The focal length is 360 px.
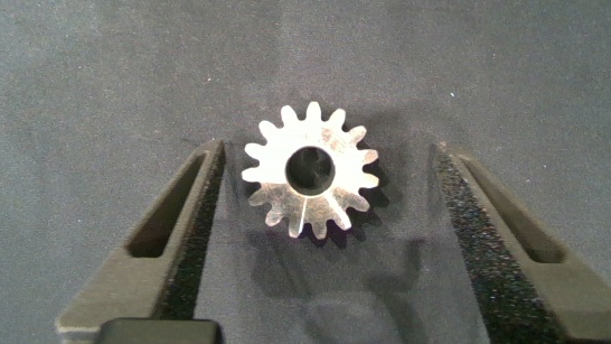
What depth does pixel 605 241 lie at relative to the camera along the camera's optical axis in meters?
0.14

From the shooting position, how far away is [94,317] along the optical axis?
0.209 feet

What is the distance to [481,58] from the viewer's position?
0.437 ft

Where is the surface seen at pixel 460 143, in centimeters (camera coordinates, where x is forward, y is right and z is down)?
(13.6, 5.8, -1.1)

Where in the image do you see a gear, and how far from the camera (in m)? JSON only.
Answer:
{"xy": [311, 179], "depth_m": 0.131}

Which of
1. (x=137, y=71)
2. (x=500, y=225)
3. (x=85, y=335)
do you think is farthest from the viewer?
(x=137, y=71)

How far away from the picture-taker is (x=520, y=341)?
7.7 cm

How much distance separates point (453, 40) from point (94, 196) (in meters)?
0.15

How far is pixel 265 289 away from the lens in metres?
0.14

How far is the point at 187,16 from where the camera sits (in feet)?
0.43

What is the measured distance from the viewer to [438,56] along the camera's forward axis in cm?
13.3

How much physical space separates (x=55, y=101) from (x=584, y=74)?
0.20 meters

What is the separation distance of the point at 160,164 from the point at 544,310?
12.2cm

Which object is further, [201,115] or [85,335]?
[201,115]

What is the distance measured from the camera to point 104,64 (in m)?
0.13

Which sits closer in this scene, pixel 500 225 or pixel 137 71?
pixel 500 225

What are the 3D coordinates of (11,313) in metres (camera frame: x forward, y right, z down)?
(0.139, -0.114, 0.055)

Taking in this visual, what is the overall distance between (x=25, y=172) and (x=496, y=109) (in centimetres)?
17.9
